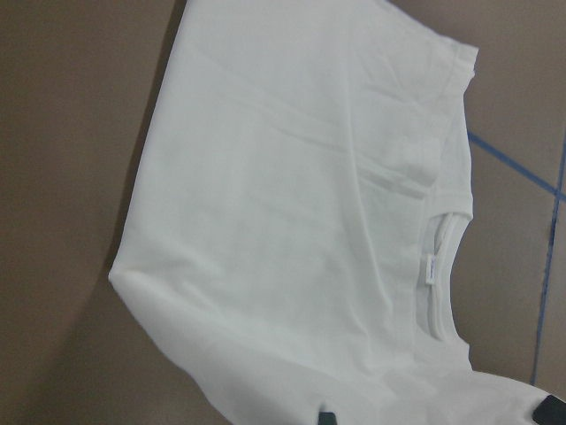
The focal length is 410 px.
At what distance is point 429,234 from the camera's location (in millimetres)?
432

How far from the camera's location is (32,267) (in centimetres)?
26.2

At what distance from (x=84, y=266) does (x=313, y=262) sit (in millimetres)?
181

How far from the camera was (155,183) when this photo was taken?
0.297 metres

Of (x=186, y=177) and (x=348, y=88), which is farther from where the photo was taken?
(x=348, y=88)

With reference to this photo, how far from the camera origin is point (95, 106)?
11.36 inches

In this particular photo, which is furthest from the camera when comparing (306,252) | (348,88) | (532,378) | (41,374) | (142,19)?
(532,378)

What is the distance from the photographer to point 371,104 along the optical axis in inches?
16.06

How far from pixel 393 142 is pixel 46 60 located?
30.6 centimetres

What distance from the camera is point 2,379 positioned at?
0.816ft

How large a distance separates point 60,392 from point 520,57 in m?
0.660

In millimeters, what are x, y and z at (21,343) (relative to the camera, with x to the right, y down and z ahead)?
(-163, 80, 255)

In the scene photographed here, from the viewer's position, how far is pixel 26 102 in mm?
268

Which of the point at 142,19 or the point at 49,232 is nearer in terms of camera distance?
the point at 49,232

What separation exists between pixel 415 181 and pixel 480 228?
0.402 feet

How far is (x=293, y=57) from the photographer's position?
1.191ft

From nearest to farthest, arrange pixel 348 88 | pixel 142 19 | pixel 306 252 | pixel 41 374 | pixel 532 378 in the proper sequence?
pixel 41 374
pixel 142 19
pixel 306 252
pixel 348 88
pixel 532 378

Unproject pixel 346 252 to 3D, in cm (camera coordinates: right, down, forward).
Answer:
(5.7, 3.5, 37.6)

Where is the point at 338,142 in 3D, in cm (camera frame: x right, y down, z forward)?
(5.0, -6.7, 37.9)

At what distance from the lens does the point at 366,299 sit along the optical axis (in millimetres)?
381

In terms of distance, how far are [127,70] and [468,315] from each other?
0.413 meters

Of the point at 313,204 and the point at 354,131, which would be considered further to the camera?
the point at 354,131

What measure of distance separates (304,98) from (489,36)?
1.112 feet
